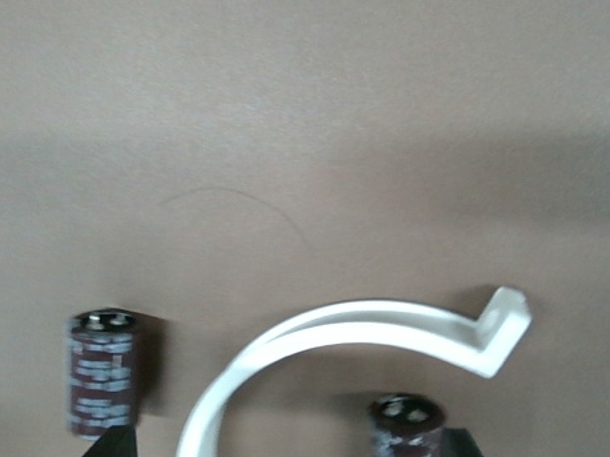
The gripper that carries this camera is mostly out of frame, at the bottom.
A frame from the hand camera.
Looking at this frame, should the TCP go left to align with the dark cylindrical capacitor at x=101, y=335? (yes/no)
yes

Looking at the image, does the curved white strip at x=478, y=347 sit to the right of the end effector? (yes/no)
yes

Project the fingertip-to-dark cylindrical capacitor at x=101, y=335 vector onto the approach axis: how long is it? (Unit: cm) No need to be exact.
3

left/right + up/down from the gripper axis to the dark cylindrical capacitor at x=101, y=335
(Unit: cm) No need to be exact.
left: 7, up: 3

